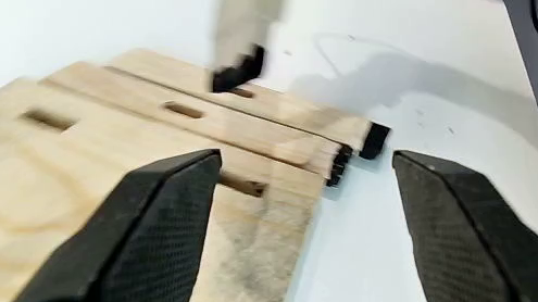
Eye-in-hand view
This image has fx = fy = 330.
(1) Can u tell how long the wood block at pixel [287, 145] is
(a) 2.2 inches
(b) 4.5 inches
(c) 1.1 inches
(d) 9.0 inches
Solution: (d)
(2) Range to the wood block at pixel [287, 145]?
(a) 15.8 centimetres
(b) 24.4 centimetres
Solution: (b)
